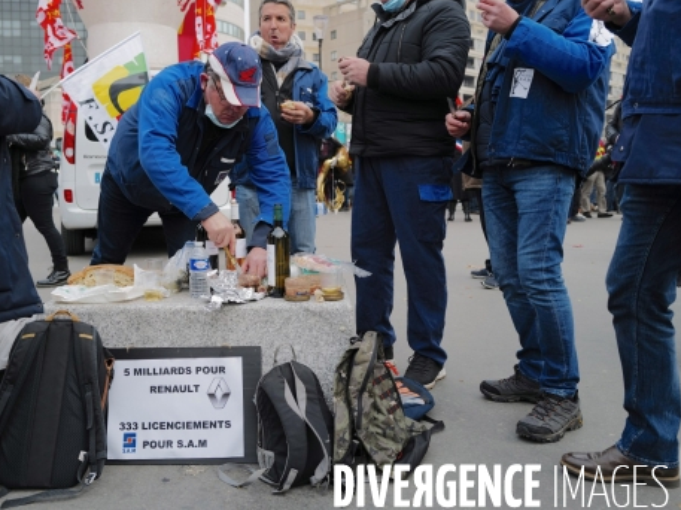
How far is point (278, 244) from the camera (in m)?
3.07
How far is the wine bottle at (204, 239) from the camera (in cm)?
349.6
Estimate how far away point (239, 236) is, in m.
3.27
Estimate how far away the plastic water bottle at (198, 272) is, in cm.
301.4
